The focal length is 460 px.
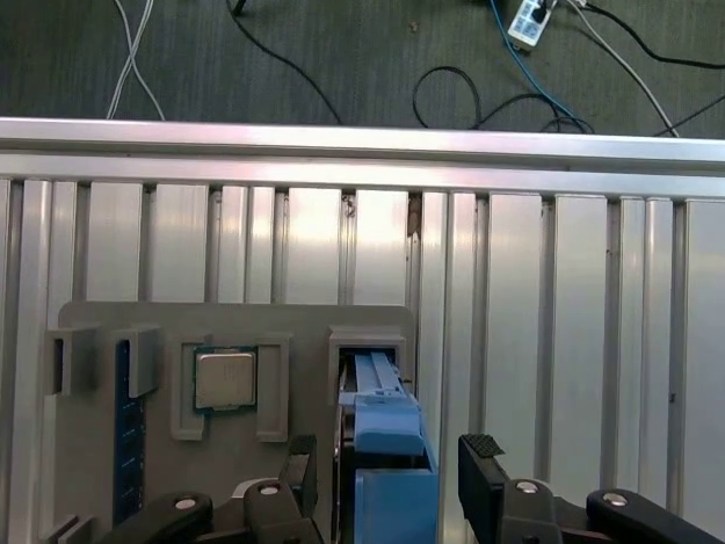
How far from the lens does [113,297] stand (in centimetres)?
27.3

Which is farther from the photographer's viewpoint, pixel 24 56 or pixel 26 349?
pixel 24 56

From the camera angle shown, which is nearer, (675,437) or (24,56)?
(675,437)

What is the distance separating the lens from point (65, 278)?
27.4cm

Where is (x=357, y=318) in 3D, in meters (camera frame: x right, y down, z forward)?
(-0.003, 0.027, 0.266)

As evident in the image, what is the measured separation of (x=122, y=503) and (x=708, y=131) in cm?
142.0

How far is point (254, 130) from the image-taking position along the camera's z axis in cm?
27.5

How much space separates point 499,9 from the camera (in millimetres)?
1132

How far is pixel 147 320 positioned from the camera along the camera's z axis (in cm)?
26.3

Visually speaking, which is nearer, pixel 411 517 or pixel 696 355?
pixel 411 517

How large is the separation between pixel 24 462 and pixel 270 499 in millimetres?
253

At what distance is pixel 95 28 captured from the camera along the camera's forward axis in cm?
114.1

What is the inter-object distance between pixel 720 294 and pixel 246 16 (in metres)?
1.190

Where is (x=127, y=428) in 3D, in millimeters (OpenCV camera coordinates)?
(-127, 84, 244)

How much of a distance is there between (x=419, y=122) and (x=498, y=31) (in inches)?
11.81

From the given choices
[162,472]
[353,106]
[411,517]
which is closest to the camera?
[411,517]

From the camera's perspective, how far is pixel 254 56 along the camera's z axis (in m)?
1.135

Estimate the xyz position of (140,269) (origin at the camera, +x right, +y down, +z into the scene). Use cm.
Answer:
(-13.3, -0.1, 27.6)

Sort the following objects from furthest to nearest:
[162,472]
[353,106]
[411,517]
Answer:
[353,106] > [162,472] > [411,517]

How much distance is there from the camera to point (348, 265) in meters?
0.277

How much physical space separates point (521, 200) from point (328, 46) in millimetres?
1015

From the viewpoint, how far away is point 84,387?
252 mm

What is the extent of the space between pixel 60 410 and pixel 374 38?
1110 millimetres
